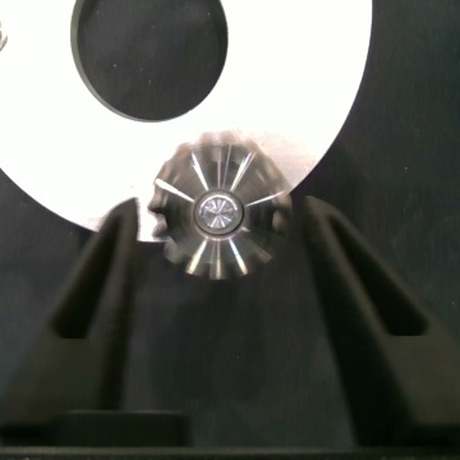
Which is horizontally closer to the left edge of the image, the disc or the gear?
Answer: the disc
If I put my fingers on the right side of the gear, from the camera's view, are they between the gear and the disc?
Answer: no
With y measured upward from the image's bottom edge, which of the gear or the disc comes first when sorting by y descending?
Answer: the disc
